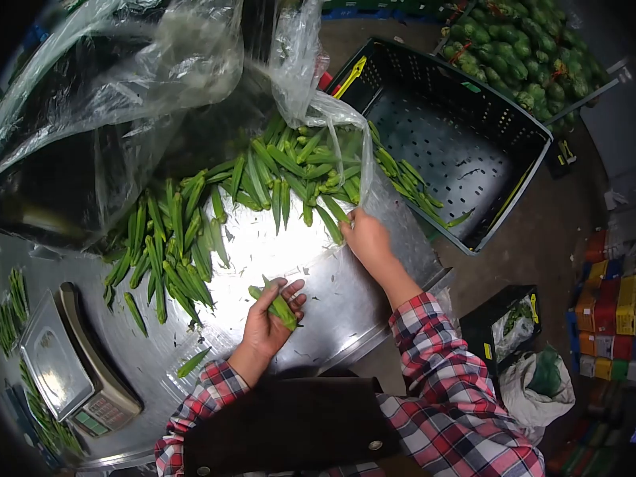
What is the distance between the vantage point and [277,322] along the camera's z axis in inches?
14.87

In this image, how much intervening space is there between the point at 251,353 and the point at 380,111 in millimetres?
869

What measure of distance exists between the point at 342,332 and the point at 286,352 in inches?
4.59

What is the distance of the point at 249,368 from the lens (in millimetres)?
318

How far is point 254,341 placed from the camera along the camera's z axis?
337 mm

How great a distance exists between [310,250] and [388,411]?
31.7cm

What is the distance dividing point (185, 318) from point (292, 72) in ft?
1.531

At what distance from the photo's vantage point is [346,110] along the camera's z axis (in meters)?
0.380

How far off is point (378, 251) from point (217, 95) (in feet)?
1.092

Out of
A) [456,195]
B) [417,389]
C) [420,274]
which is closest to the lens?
[417,389]

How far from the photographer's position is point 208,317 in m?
0.418

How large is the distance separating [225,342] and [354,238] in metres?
0.311

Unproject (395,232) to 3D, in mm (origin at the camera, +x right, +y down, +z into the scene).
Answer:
(165, -14, 508)

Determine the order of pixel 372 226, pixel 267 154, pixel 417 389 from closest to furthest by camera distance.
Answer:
pixel 417 389 → pixel 372 226 → pixel 267 154

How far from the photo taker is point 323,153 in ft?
1.450

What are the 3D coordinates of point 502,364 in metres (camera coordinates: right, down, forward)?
(1.113, 0.789, 1.037)

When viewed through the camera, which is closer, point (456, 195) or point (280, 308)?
point (280, 308)

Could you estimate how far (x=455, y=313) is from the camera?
1.284 metres

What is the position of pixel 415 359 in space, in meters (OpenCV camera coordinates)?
(0.141, 0.182, 0.313)

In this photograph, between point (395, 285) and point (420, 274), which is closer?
point (395, 285)

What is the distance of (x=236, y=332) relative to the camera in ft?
1.383

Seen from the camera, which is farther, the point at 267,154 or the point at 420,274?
the point at 420,274

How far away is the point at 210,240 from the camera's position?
16.72 inches
